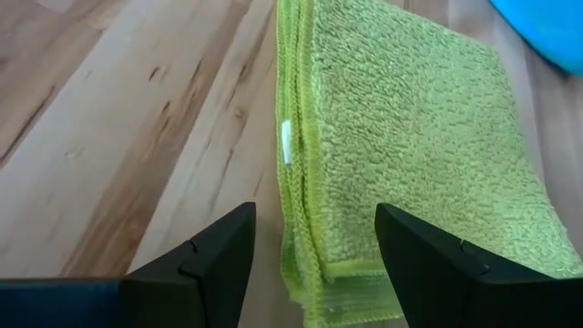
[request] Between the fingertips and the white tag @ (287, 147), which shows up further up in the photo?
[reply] In the photo, the white tag @ (287, 147) appears further up.
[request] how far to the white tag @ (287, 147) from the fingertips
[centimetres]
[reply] It's 3.2 cm.
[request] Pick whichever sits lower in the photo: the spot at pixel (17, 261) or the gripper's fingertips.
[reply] In the photo, the spot at pixel (17, 261) appears lower than the gripper's fingertips.
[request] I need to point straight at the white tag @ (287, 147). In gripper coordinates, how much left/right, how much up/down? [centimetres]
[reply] Move the gripper 1.3 cm left and 2.1 cm up.
